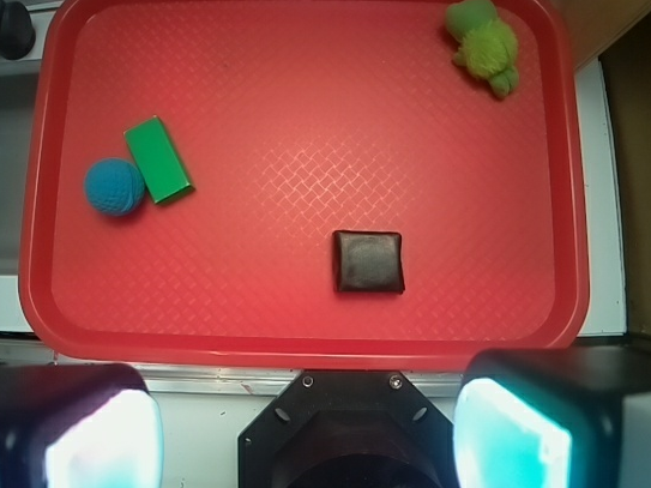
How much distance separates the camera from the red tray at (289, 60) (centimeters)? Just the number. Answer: 31.7
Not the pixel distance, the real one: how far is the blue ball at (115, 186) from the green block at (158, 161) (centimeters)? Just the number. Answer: 3.7
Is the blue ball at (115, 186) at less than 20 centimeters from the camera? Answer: No
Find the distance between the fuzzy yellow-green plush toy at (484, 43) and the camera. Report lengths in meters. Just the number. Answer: 0.306
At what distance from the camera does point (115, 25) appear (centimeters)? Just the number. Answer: 31.2
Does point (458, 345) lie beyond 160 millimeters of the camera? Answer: Yes
